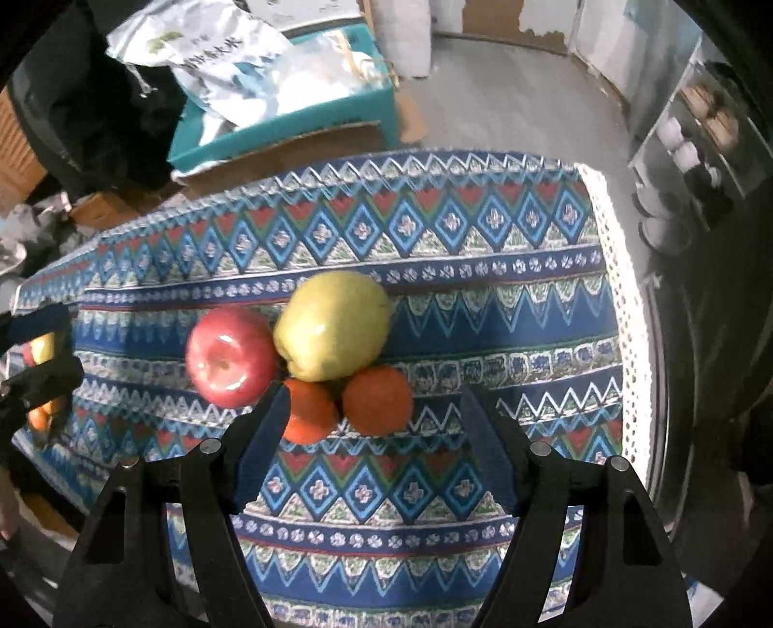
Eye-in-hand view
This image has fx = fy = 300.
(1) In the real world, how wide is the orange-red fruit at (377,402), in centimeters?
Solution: ~4.4 centimeters
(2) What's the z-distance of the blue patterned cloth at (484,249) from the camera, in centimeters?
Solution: ~22.1 centimeters
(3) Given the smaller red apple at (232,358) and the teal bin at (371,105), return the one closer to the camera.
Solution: the smaller red apple
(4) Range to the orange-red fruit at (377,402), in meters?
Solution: ~0.171 meters
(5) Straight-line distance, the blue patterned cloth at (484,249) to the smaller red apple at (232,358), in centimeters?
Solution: ~20.0 centimeters
